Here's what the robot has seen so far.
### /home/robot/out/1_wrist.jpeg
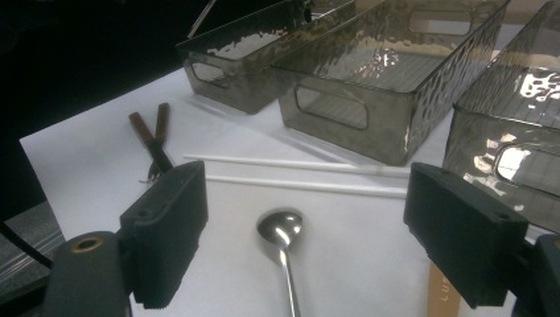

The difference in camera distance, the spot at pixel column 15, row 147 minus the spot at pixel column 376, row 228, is 863 millimetres.
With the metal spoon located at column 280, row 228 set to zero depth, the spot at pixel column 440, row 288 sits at -63 millimetres.
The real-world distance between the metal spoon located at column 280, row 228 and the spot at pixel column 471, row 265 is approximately 166 millimetres.
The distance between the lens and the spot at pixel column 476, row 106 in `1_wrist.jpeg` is 233 millimetres.
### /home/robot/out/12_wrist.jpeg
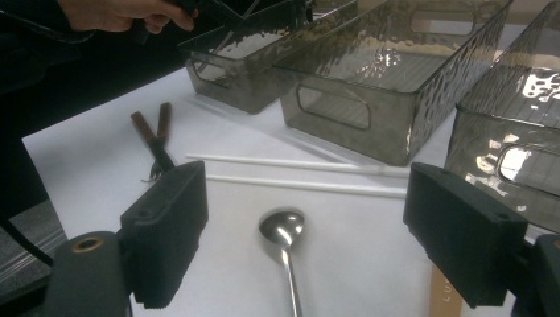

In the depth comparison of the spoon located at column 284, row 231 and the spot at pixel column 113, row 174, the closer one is the spoon located at column 284, row 231.
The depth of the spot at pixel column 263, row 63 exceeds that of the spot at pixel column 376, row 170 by 93 millimetres.
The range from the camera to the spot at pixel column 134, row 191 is 301 millimetres.
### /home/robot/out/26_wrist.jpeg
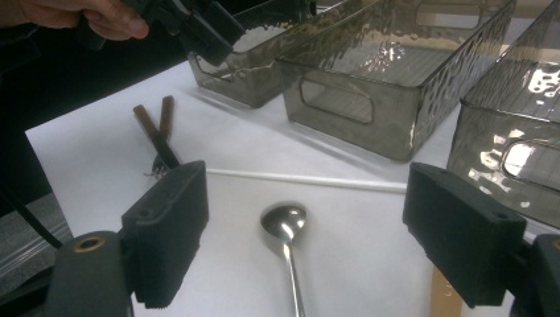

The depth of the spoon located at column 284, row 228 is 226 millimetres.
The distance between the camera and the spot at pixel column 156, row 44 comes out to 1016 millimetres.
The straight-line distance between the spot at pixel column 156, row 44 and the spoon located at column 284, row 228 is 1017 millimetres.
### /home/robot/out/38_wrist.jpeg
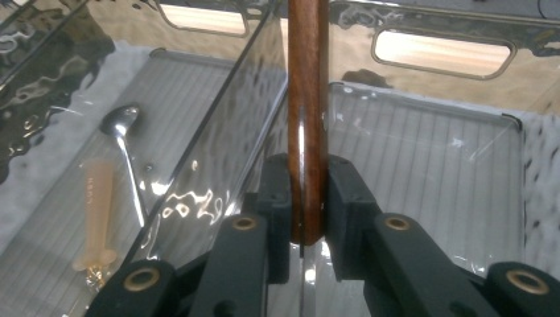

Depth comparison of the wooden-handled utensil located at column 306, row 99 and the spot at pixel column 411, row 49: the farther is the spot at pixel column 411, row 49.
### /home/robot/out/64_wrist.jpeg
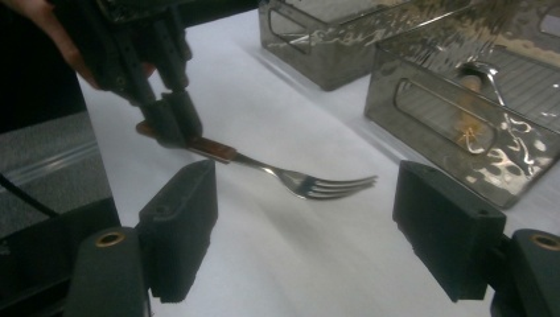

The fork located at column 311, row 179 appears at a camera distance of 198 millimetres.
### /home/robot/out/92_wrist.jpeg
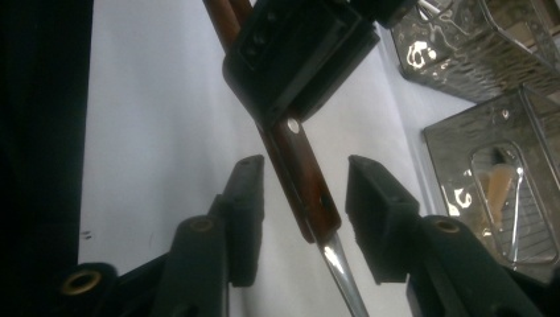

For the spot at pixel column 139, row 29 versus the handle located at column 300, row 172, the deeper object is the spot at pixel column 139, row 29.
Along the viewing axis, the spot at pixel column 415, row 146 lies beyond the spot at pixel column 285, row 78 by 166 millimetres.
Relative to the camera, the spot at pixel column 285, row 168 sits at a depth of 92 millimetres.
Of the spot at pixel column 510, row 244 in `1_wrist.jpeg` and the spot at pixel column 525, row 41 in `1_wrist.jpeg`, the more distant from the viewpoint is the spot at pixel column 525, row 41 in `1_wrist.jpeg`.
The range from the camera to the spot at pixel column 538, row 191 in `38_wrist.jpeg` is 172 millimetres.
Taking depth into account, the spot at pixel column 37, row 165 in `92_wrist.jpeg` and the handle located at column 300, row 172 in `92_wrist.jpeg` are 90 millimetres apart.
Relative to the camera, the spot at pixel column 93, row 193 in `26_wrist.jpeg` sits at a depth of 305 millimetres.
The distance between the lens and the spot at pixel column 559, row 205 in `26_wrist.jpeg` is 179 millimetres.
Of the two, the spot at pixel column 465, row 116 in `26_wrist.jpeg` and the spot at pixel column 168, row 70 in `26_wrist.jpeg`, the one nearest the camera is the spot at pixel column 465, row 116 in `26_wrist.jpeg`.
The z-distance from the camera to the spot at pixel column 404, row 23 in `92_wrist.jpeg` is 264 millimetres.
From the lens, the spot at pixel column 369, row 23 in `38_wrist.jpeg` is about 193 millimetres away.
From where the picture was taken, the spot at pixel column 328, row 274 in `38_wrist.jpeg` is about 176 millimetres away.
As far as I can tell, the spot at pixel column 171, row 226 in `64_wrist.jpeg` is 66 millimetres from the camera.
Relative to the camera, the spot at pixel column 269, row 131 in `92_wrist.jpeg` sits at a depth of 92 millimetres.
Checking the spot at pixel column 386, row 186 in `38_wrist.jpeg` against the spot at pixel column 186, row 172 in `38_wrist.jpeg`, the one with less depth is the spot at pixel column 186, row 172 in `38_wrist.jpeg`.
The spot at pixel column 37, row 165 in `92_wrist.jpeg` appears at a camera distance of 98 millimetres.
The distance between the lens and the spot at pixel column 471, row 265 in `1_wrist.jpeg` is 74 millimetres.
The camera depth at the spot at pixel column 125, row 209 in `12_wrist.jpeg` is 283 millimetres.
